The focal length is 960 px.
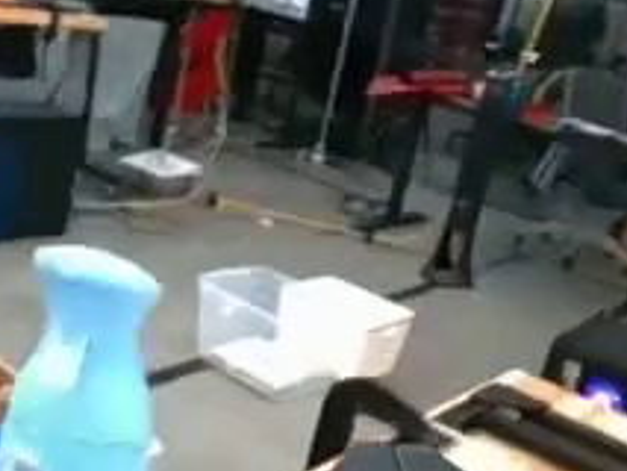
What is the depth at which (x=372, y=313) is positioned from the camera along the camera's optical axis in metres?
3.466

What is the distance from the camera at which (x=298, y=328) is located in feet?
10.835

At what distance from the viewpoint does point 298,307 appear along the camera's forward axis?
11.079 ft

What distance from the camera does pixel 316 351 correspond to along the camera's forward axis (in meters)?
3.320

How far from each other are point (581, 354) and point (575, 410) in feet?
5.411

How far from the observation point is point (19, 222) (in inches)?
160.09

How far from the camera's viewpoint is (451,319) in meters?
4.128

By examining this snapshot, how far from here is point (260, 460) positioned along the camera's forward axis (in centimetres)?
267.4

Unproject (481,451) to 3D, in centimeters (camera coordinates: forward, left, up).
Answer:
(84.5, -15.1, -19.5)

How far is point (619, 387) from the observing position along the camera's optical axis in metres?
2.467

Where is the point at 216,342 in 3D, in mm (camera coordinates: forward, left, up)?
(3383, 348, -387)

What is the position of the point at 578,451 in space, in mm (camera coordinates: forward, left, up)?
(873, -246, -202)

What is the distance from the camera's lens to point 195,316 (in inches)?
143.61
